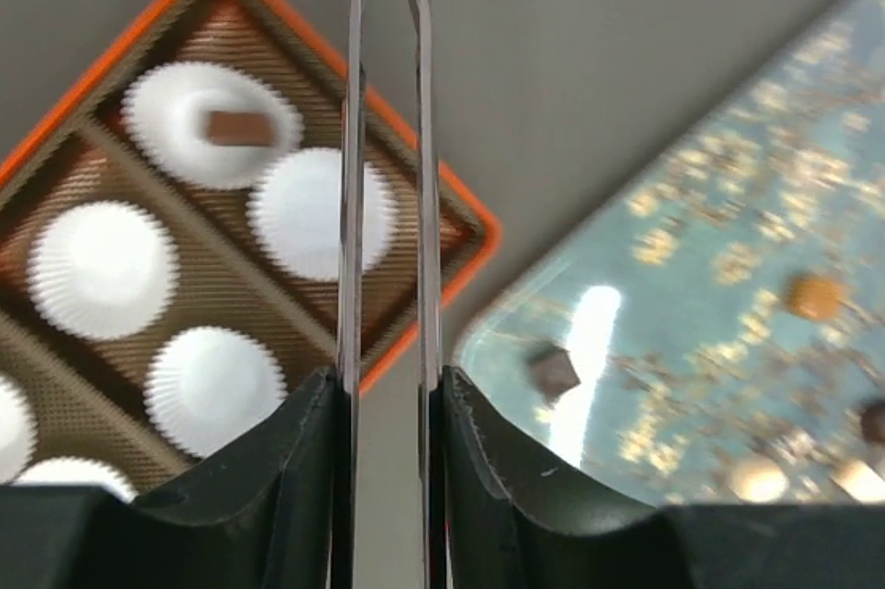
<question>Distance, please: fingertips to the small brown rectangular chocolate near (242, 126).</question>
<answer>9.0 inches</answer>
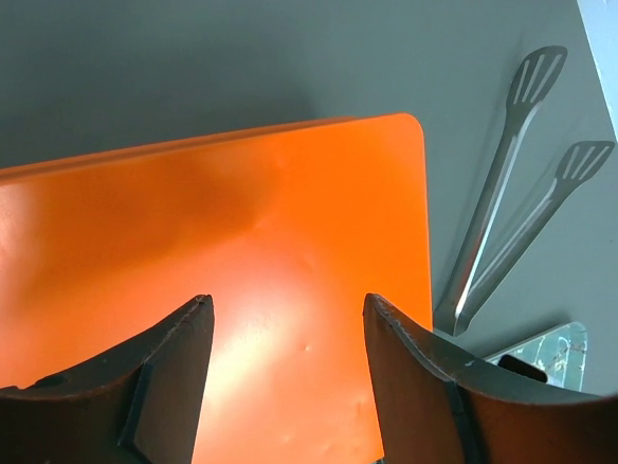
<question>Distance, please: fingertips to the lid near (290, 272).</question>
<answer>1.6 inches</answer>
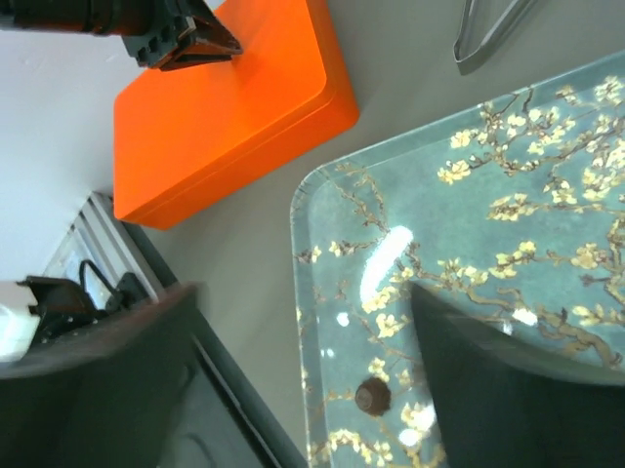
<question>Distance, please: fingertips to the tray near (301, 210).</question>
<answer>9.7 inches</answer>
